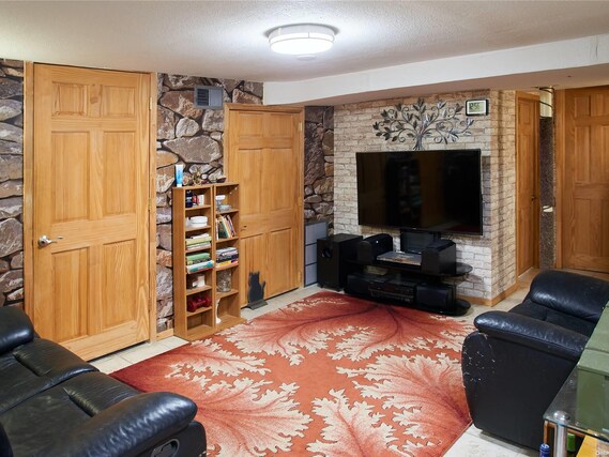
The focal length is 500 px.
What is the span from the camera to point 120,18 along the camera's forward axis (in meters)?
2.43

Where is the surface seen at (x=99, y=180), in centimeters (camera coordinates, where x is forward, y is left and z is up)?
(372, 153, 36)

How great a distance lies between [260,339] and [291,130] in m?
2.32

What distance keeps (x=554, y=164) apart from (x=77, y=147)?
5432 millimetres

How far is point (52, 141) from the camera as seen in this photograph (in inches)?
136

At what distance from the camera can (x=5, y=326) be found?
8.30 ft

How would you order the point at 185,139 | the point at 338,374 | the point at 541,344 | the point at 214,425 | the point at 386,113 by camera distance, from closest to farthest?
the point at 541,344
the point at 214,425
the point at 338,374
the point at 185,139
the point at 386,113

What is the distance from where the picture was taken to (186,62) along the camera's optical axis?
3.63 m

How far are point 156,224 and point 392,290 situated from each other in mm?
2361

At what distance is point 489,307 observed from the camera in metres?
4.95

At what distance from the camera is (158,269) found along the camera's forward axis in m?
4.17

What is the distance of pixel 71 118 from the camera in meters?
3.53

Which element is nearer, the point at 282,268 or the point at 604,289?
the point at 604,289

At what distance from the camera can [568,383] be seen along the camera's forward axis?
75.1 inches

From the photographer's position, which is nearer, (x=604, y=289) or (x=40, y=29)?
(x=40, y=29)

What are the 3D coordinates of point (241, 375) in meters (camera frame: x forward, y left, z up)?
(3.49, 0.44, -1.02)

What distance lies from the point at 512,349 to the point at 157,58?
2.82 m

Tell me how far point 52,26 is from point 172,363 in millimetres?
2363

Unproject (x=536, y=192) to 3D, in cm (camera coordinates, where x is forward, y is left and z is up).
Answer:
(619, -281, 44)

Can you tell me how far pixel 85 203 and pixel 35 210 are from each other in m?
0.34

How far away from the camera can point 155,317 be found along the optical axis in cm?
415

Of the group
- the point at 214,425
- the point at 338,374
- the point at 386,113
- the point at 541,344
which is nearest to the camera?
the point at 541,344
